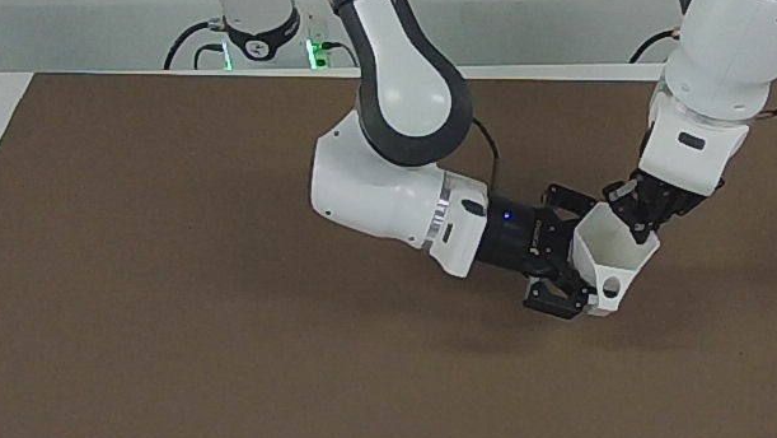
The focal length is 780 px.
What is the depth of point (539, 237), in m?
0.830
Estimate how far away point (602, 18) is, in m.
1.948
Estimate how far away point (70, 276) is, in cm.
101.5
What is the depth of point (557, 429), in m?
0.907
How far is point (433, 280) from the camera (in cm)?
101.8
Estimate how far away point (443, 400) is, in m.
0.924
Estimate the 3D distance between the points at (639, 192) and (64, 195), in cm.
82.1
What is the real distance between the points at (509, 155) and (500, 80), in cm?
16.4
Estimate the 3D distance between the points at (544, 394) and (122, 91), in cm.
80.8
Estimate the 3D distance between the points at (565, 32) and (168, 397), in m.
1.376
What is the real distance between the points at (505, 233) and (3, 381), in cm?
63.5
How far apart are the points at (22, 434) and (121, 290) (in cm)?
20.0
